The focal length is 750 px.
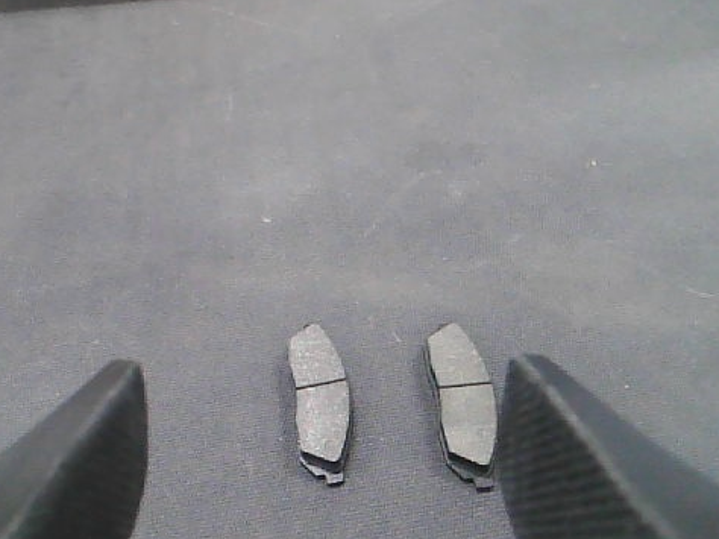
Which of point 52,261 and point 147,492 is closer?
point 147,492

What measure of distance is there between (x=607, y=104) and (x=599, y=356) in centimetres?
29.6

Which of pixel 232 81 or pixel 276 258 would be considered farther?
pixel 232 81

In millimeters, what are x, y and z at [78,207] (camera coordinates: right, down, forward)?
(-236, -52, 620)

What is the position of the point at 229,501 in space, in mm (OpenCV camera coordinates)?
(-73, 130, 431)

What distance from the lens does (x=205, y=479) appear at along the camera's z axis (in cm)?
44.1

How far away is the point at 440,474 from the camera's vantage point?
0.439 meters

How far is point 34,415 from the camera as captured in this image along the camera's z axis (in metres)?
0.474

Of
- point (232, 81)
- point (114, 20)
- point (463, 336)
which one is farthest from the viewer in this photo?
point (114, 20)

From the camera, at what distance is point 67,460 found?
9.2 centimetres

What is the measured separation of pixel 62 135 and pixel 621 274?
1.661ft

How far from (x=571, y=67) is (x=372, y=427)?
45.3 centimetres

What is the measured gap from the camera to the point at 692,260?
54.8cm

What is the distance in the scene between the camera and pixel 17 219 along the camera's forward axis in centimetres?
61.1

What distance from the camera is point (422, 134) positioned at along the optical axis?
672 millimetres

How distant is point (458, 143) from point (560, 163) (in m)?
0.087

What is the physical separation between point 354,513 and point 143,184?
0.349 m

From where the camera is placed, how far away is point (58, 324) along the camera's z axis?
528mm

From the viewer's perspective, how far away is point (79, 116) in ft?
2.361

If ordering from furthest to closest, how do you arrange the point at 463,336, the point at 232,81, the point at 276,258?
the point at 232,81 > the point at 276,258 > the point at 463,336

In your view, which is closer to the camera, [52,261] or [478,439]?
[478,439]

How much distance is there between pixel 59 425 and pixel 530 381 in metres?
0.067

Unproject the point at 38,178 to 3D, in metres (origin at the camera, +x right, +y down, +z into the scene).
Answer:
(-0.283, -0.080, 0.650)
